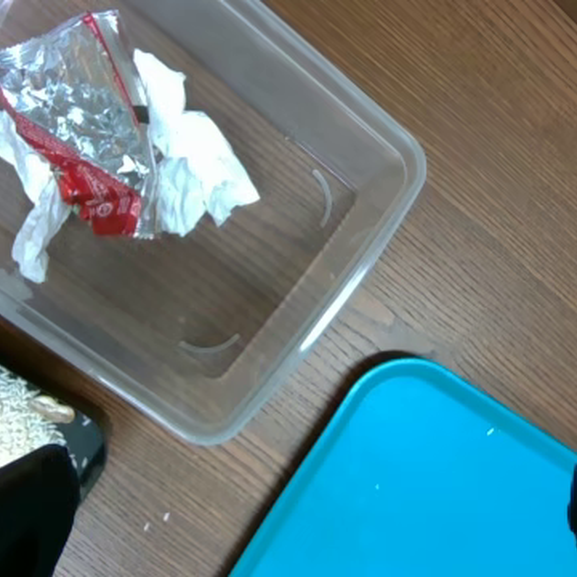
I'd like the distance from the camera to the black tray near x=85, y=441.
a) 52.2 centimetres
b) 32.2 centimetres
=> b)
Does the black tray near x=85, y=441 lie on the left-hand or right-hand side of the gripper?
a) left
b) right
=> a)
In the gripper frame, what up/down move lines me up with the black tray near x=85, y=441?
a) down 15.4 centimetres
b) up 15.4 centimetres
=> a)
